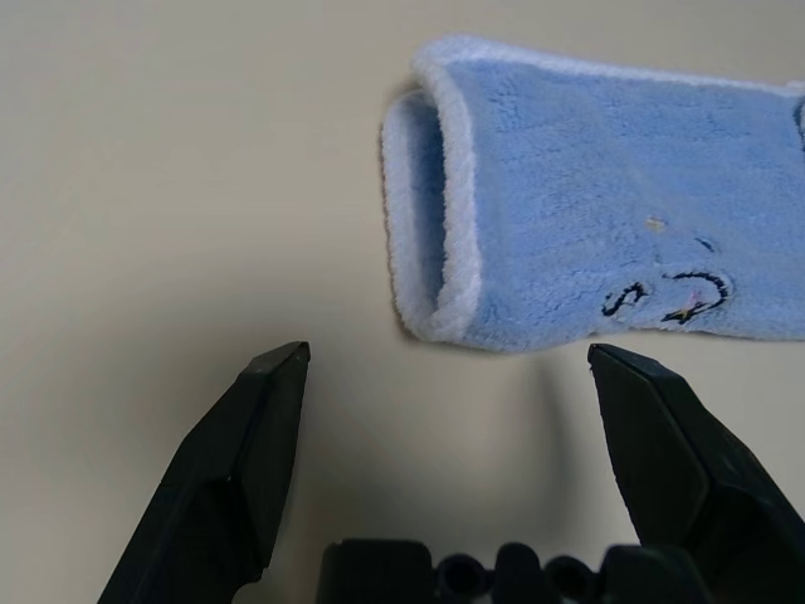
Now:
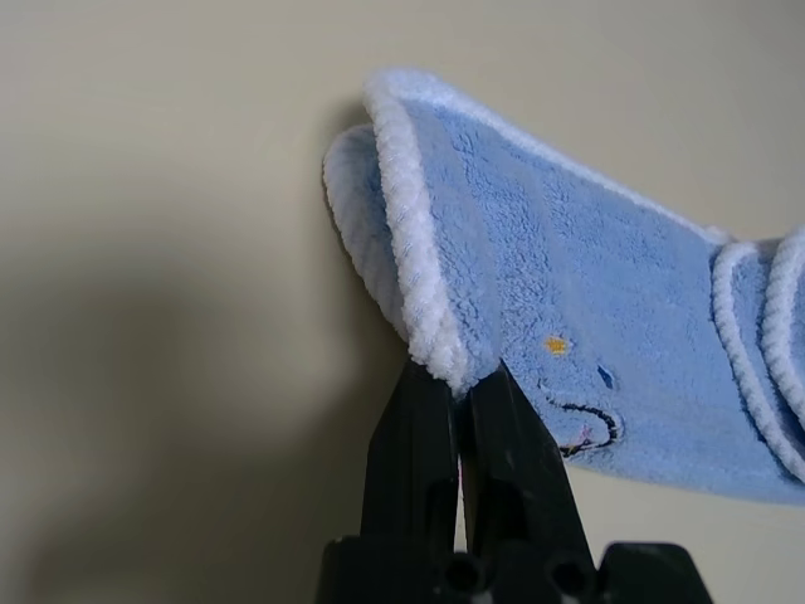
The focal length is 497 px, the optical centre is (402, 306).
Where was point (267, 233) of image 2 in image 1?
[364, 209]
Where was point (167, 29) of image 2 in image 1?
[247, 77]
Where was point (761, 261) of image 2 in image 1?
out of view
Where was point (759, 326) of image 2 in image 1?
out of view
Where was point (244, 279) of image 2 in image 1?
[357, 249]
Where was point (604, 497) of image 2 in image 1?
[729, 367]
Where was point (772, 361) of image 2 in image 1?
out of view
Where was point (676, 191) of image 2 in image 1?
[746, 62]
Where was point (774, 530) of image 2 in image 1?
out of view
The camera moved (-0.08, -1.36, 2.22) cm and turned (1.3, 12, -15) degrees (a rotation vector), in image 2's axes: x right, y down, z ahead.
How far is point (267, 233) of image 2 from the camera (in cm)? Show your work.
Same point in image 1: (364, 209)
Lens distortion: small
Corrected for the turn = (364, 209) rotated by (-1.3, -12, 15) degrees = (284, 197)
Shift in y = 197 − 233 = -36 px
Pixels from centre = 197 − 306 = -109 px
Depth = (focal length × move down − pixels from centre × move ahead) / shift = (497 × (-1.36) − (-109) × 2.22) / (-36) = (-675.92 − (-241.98)) / (-36) = -433.94 / (-36) = 12.1 cm
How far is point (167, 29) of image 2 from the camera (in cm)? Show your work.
Same point in image 1: (247, 77)
Lens distortion: small
Corrected for the turn = (247, 77) rotated by (-1.3, -12, 15) degrees = (198, 25)
Shift in x = 198 − 167 = 31 px
Pixels from centre = 198 − 402 = -204 px
Depth = (focal length × move right − pixels from centre × move ahead) / shift = (497 × (-0.08) − (-204) × 2.22) / 31 = (-39.76 − (-452.88)) / 31 = 413.12 / 31 = 13.3 cm
